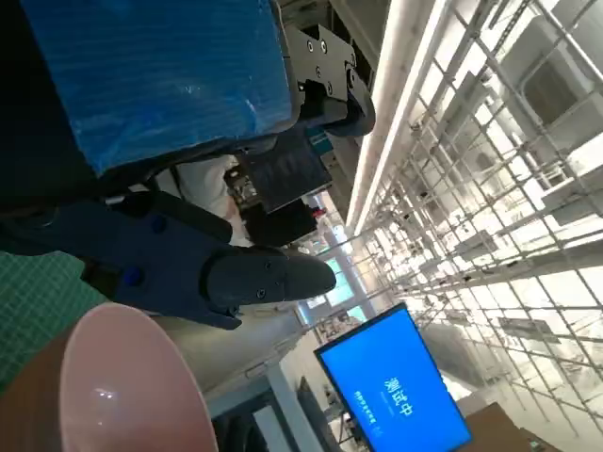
the spot at pixel (288, 375) z distance from camera: 1.08 m
the spot at pixel (380, 241) z distance from camera: 5.49 m
front-most of the spot at pixel (490, 221), the spot at pixel (496, 397): The spot at pixel (490, 221)
the spot at pixel (114, 377)/the spot at pixel (477, 204) farther from lens: The spot at pixel (477, 204)
straight-line distance the spot at pixel (380, 241) to the spot at pixel (496, 397): 2.47 m
the spot at pixel (480, 156) depth: 3.62 m
